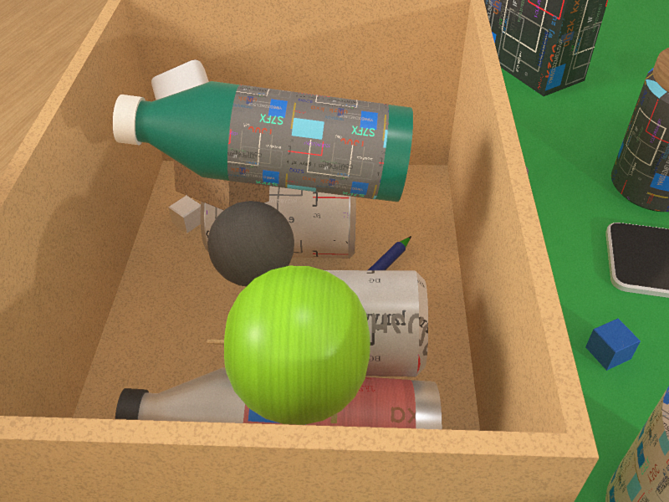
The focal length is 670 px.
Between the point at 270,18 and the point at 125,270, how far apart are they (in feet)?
0.789

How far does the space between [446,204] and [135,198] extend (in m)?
0.277

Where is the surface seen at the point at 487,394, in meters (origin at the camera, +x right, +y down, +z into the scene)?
(0.098, 0.092, 0.427)

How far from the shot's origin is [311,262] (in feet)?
1.842

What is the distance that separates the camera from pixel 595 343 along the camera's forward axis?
1.599ft

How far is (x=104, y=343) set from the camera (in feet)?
1.658

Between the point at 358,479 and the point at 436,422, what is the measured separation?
118mm

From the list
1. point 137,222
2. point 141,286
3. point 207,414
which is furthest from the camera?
point 137,222

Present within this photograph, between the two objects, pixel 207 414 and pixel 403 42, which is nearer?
pixel 207 414

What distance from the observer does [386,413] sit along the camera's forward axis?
15.25 inches

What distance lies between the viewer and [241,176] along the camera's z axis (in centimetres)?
41.2

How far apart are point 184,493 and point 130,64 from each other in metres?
0.388

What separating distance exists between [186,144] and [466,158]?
23.7 centimetres

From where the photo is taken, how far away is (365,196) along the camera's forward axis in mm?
421

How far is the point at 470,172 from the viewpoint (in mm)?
513

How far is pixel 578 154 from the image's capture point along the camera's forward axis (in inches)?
26.15

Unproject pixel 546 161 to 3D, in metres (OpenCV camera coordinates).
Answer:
(0.209, -0.089, 0.657)

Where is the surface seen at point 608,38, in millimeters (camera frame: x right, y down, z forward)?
(338, -263, 825)

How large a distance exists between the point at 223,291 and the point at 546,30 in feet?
1.427

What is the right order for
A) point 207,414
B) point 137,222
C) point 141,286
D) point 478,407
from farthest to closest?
point 137,222 → point 141,286 → point 478,407 → point 207,414

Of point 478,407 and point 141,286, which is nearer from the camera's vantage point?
point 478,407

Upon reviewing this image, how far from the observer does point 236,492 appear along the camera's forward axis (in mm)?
293

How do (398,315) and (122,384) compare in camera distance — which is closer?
(398,315)
